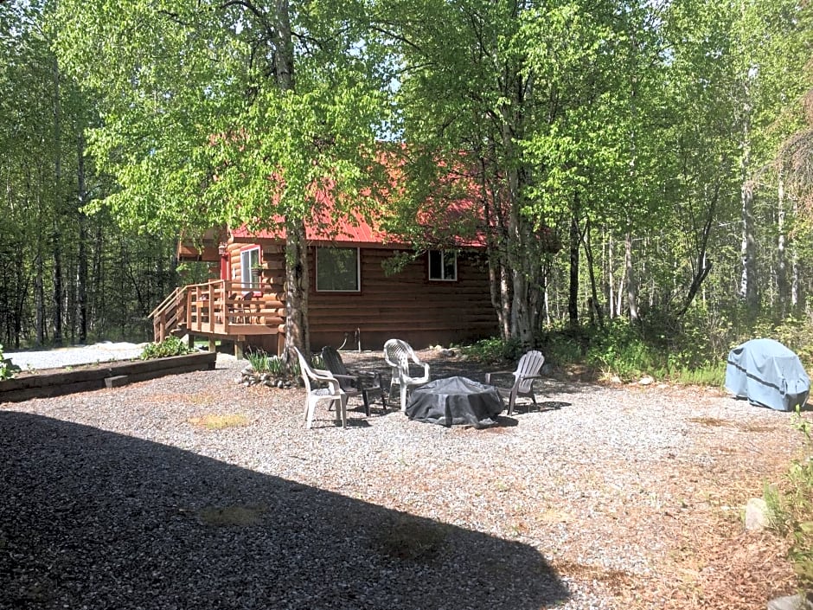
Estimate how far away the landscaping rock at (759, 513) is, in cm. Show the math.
Endpoints: (756, 497), (756, 532)
Actual size: about 24.8 cm
Size in the image = 532 - 497 = 35 px
Focal length: about 570 px
Distance from the camera = focal length * actual size / size in the image = 570 * 24.8 / 35 = 403.9 cm
